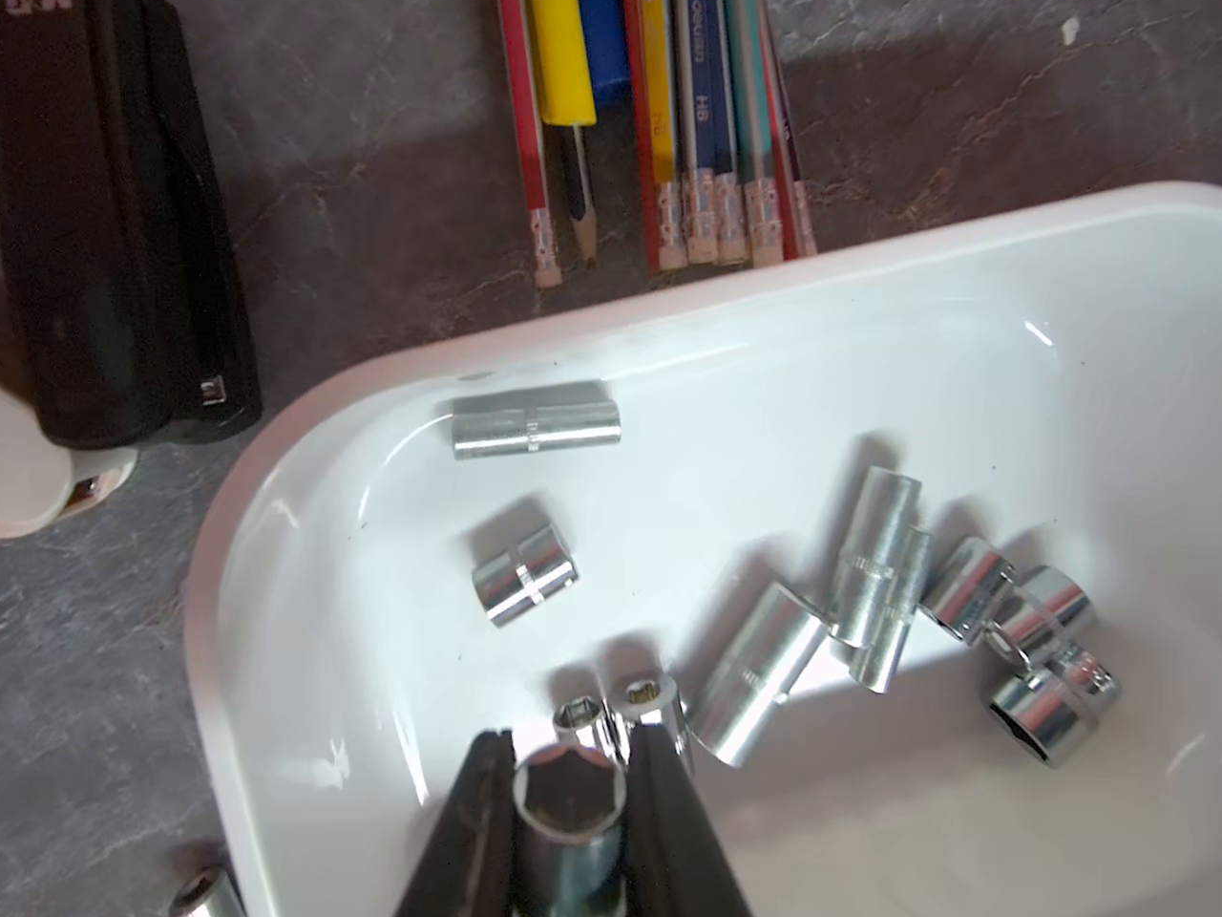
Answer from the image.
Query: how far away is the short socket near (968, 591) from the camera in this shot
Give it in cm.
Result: 18.7 centimetres
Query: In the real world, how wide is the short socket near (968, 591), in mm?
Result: 20 millimetres
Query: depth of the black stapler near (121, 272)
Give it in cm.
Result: 13.0 centimetres
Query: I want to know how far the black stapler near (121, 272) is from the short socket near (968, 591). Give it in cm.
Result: 22.8 centimetres
